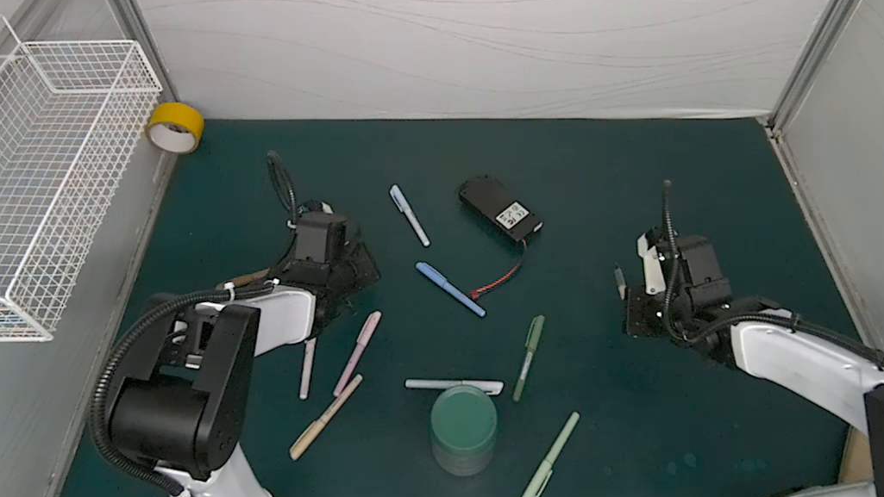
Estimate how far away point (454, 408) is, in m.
0.776
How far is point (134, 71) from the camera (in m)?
0.778
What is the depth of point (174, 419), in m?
0.473
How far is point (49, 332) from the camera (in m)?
0.598
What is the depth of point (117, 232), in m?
1.089
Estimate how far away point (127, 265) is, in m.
1.072
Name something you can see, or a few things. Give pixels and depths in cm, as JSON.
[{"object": "dark green pen", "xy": [532, 337], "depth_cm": 94.2}, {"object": "green lidded round container", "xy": [464, 420], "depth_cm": 76.7}, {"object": "pale blue white pen", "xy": [493, 388], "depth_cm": 89.5}, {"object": "red black wire", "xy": [474, 295], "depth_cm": 99.4}, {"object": "yellow tape roll", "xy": [170, 130], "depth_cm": 121.9}, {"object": "black battery box", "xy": [509, 215], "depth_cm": 107.4}]
